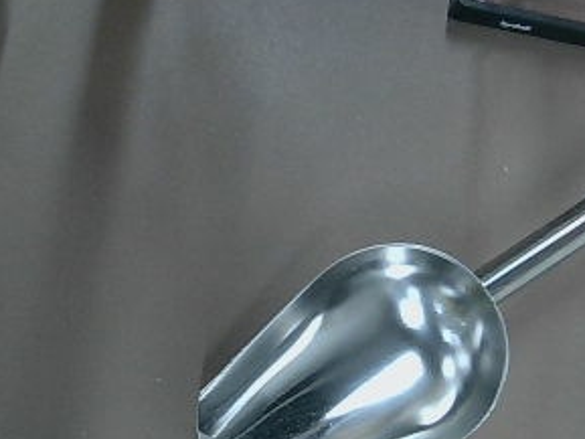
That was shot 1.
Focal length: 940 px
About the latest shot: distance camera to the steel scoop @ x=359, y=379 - 0.423 m.
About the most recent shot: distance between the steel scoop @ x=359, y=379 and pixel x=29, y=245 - 0.169 m.
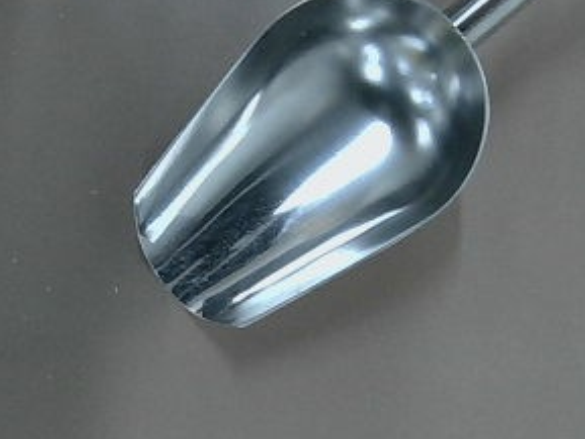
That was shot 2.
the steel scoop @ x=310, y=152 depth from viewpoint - 0.368 m.
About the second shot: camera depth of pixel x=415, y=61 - 0.366 m.
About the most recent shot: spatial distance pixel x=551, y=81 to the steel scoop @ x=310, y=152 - 0.112 m.
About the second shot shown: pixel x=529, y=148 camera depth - 0.401 m.
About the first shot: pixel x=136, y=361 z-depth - 0.438 m.
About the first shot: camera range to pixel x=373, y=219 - 0.469 m.
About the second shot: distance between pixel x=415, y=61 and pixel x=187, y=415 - 0.164 m.
